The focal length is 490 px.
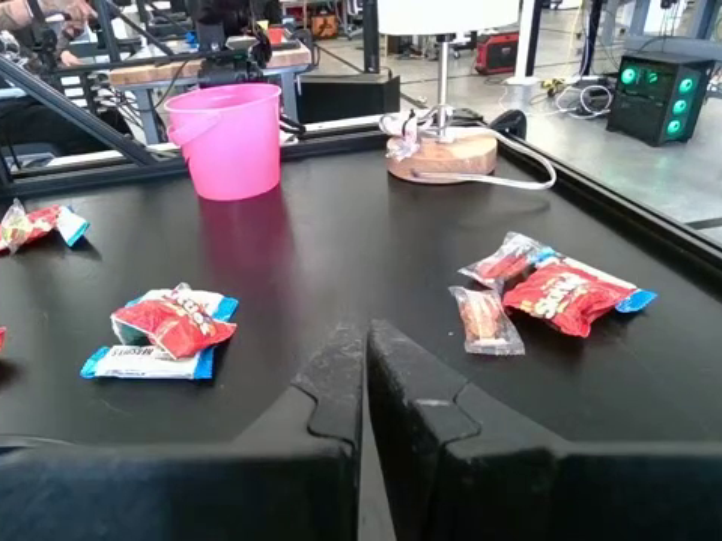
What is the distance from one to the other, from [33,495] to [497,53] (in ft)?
17.068

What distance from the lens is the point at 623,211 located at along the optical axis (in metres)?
0.499

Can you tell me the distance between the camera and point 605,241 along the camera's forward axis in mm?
466

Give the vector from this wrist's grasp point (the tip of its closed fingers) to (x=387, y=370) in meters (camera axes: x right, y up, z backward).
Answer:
(0.005, 0.001, 0.024)

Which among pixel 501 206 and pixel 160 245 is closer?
pixel 160 245

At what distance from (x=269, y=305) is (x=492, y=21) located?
371 mm

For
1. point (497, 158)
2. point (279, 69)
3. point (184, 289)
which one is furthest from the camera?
point (279, 69)

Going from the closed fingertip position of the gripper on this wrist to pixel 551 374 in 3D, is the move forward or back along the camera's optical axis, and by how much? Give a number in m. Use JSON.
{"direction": "forward", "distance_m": 0.210}

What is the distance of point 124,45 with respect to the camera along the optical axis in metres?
1.952

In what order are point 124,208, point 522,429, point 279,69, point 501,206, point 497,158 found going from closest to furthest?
point 522,429
point 501,206
point 124,208
point 497,158
point 279,69

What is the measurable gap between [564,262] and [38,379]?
414 millimetres

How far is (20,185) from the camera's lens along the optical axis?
664 millimetres

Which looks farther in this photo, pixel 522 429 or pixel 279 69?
pixel 279 69

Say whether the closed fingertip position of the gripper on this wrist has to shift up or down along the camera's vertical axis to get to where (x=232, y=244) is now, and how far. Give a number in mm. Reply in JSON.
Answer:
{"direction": "up", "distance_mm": 45}

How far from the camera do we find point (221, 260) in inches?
18.40

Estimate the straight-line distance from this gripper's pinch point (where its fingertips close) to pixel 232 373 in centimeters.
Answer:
24.2

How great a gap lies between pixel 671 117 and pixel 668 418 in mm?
3252

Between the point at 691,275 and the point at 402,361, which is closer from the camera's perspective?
the point at 402,361

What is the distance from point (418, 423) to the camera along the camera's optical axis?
70 millimetres

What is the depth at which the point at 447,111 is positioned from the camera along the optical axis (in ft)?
2.039

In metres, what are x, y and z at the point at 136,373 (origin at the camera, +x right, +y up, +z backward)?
(-0.153, -0.070, -0.318)

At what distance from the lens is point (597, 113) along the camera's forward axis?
11.865 feet

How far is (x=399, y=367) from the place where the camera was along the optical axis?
0.271 ft

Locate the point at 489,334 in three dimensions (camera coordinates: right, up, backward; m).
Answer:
(0.088, -0.044, -0.351)

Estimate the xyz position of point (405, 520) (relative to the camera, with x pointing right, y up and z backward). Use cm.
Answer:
(0.7, -4.1, -8.2)

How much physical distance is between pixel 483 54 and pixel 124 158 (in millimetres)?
4674

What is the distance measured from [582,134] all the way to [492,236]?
10.685 ft
